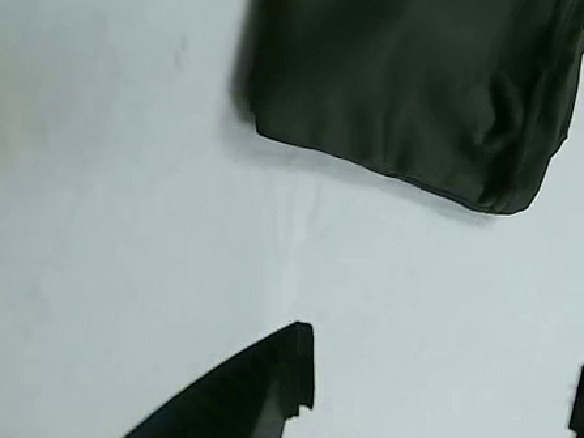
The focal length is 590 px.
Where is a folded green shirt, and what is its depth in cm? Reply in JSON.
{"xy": [425, 63], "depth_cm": 28.8}
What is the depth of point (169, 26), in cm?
28.1
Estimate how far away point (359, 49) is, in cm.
27.8
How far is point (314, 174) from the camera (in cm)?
30.0
